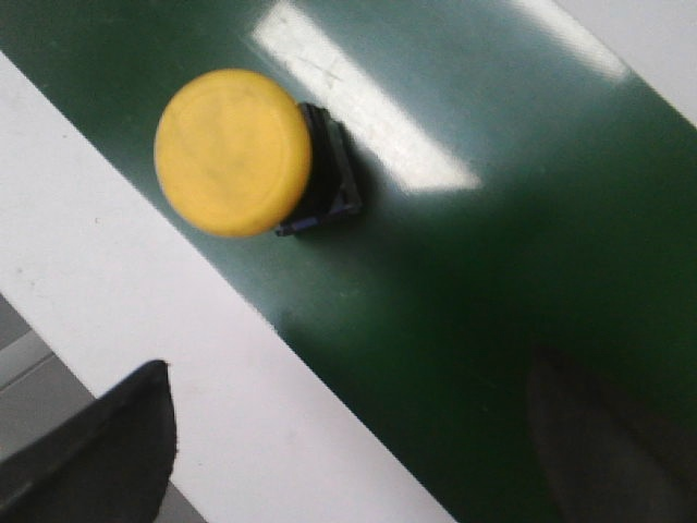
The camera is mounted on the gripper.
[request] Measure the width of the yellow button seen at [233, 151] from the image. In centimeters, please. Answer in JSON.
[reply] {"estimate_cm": 3.8}
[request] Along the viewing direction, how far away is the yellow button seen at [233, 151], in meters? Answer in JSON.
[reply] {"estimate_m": 0.126}
